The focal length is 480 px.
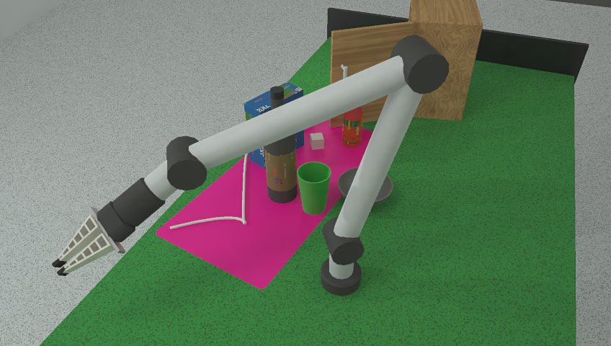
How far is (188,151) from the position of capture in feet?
2.619

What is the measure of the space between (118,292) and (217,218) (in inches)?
10.87

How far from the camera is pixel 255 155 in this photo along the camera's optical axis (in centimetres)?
131.6

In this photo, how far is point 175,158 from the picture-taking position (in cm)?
78.9

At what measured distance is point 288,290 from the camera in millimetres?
1001

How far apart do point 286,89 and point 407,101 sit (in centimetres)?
59.0

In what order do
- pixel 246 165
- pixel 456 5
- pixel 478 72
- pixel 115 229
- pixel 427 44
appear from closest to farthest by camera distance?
pixel 427 44 → pixel 115 229 → pixel 246 165 → pixel 456 5 → pixel 478 72

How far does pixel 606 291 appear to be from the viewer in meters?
2.073

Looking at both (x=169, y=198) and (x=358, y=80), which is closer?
(x=358, y=80)

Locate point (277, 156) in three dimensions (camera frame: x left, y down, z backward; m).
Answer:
(0.064, -0.039, -1.115)

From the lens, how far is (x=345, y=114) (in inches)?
52.35

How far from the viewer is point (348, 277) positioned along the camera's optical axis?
0.981m

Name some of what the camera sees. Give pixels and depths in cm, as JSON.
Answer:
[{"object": "cup", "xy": [313, 190], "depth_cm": 111.2}, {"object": "cube", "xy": [317, 140], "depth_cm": 136.6}, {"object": "bottle", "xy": [352, 127], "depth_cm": 134.3}]

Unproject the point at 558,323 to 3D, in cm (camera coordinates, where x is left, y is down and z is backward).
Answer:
(-49.0, 29.1, -93.3)

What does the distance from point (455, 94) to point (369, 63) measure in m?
0.286

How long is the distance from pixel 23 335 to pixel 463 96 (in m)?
1.900

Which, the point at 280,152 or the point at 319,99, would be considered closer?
the point at 319,99

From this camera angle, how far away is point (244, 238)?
43.94 inches
